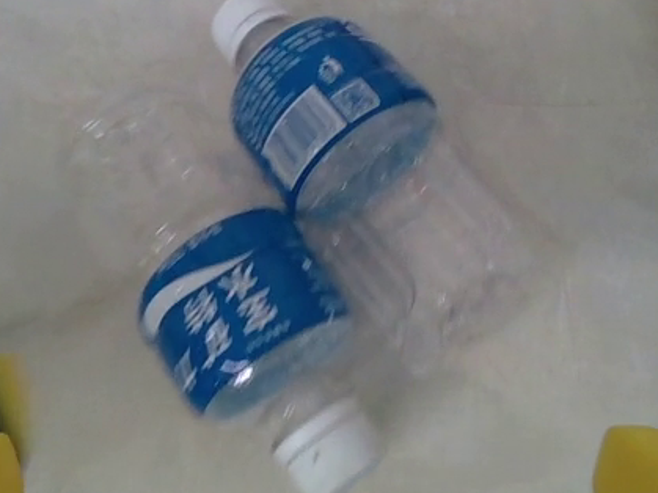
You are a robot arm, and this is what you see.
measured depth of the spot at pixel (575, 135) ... 24.1 centimetres.
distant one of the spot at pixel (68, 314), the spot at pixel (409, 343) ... The spot at pixel (68, 314).
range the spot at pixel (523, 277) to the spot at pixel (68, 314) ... 19.3 centimetres.
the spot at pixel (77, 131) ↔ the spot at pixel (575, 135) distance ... 22.6 centimetres.
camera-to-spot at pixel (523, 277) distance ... 23.1 centimetres.
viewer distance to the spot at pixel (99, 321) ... 26.6 centimetres.
